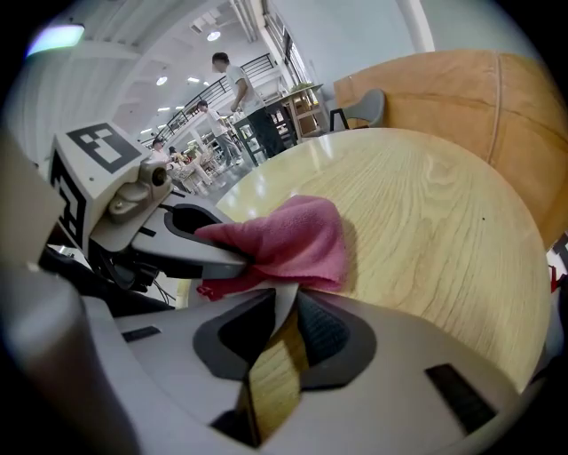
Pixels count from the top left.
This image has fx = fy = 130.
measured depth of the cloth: 113 mm
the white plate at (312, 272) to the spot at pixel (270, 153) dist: not in view
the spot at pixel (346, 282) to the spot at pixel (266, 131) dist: 1923 mm
